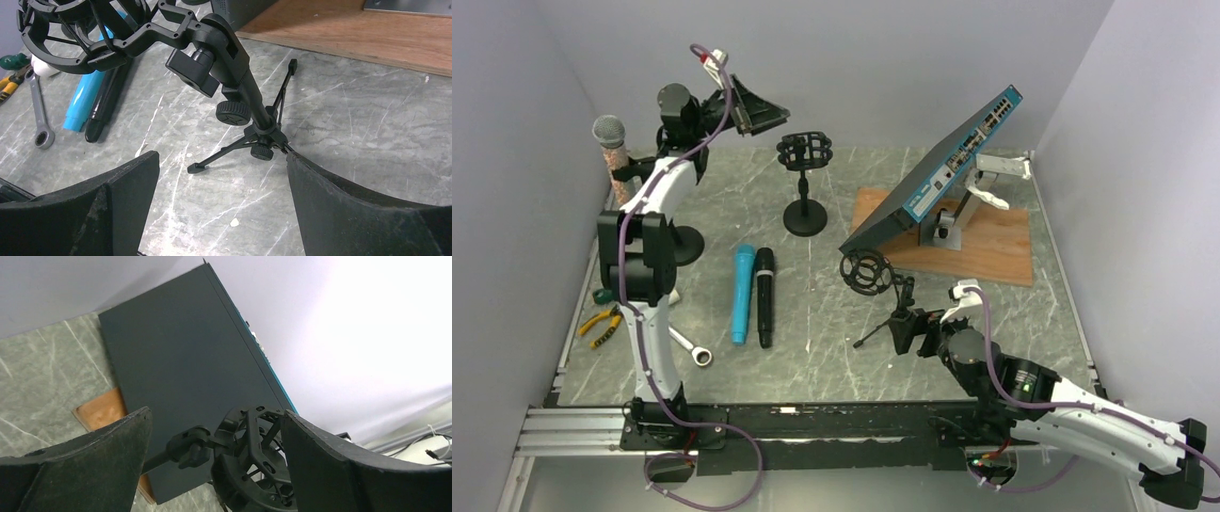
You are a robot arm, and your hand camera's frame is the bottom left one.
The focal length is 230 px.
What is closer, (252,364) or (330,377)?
(252,364)

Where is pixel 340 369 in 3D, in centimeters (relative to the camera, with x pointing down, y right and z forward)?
(-5.5, 40.2, 80.1)

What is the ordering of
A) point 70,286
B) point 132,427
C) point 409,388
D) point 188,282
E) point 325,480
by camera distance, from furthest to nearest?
point 409,388
point 188,282
point 70,286
point 132,427
point 325,480

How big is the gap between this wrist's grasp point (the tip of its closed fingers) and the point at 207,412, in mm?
283

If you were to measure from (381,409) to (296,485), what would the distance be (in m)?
0.912

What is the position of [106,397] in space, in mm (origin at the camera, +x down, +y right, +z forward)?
(24, -236, 452)

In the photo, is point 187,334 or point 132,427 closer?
point 132,427

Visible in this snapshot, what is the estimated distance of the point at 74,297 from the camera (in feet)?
1.418

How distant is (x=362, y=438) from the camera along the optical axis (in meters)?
0.919

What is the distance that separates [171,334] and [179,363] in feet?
0.236

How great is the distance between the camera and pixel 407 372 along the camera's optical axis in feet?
2.521

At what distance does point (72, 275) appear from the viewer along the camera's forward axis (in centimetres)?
37.1

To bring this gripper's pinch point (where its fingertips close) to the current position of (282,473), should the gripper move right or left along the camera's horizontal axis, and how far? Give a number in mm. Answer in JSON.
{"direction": "right", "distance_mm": 47}

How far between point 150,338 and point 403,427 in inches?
37.46

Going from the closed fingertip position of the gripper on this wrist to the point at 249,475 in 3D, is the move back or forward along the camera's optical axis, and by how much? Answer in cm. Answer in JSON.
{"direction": "forward", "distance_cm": 1.9}

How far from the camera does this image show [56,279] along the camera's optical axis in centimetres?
34.9

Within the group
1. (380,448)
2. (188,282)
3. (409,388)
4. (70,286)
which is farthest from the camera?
(380,448)

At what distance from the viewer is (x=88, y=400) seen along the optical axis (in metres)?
0.430

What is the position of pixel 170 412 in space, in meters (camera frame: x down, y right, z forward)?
(0.051, -0.104, 0.439)

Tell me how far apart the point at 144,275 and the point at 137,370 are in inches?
11.94

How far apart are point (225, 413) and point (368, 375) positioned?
2.054 ft

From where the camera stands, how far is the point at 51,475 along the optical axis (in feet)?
0.199

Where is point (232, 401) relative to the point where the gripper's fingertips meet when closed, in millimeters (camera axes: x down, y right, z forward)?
(13, 21, 279)

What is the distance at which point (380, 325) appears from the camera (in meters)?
0.714

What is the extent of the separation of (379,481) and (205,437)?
0.147 m

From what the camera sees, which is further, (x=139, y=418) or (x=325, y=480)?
(x=139, y=418)

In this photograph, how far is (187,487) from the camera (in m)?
0.393
